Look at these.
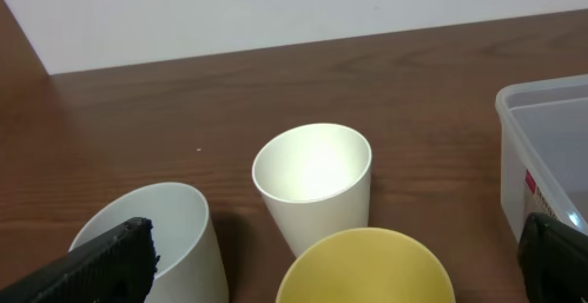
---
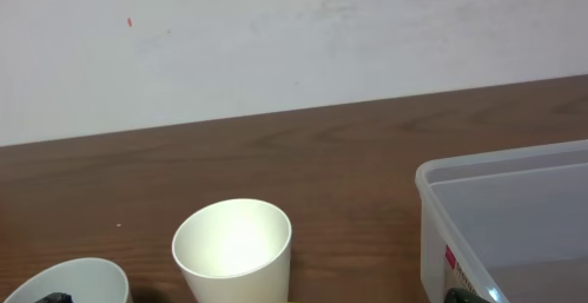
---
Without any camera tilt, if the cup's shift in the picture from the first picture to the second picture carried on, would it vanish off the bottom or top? bottom
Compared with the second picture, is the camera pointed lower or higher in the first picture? lower
